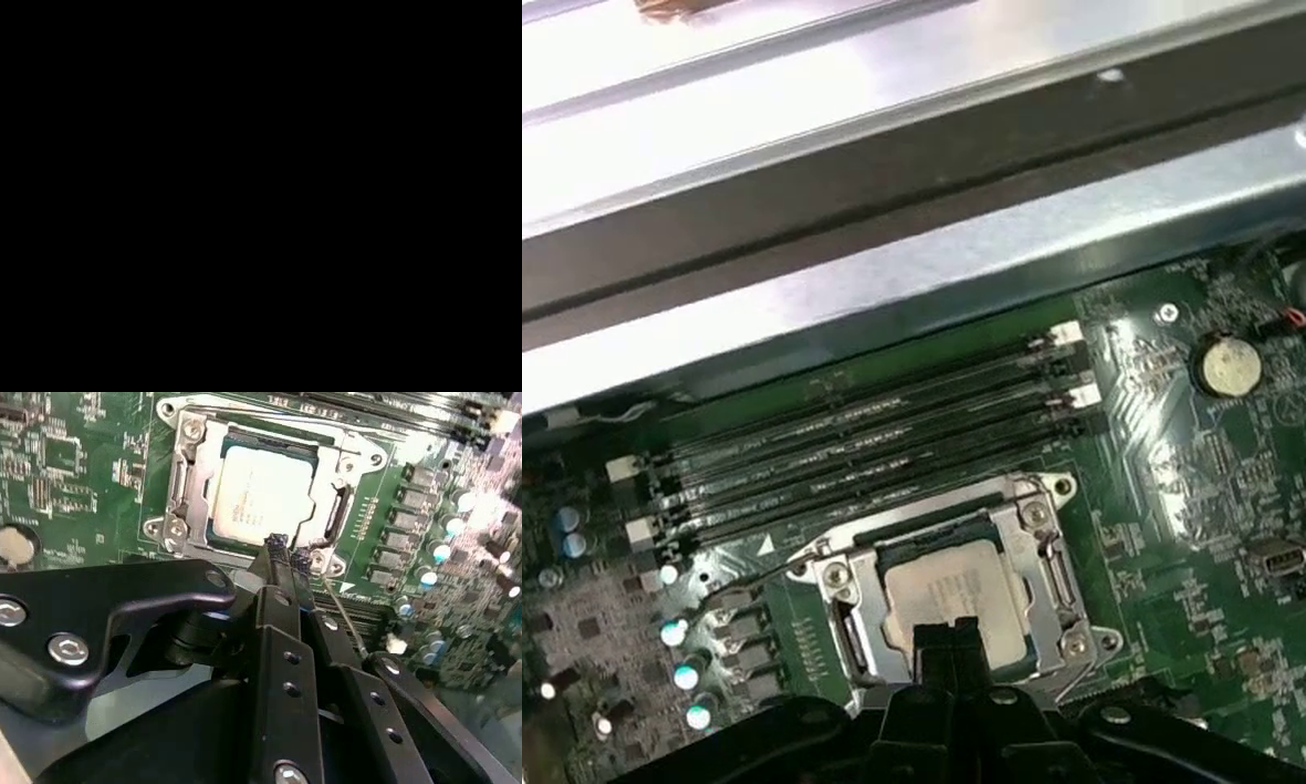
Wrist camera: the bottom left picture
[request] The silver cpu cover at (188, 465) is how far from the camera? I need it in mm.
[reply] 193
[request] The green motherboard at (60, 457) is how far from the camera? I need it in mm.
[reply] 197
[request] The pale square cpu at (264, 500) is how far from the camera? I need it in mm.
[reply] 199
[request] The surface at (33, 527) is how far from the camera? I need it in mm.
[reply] 213
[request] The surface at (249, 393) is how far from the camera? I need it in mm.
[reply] 183
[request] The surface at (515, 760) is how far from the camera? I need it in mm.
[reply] 198
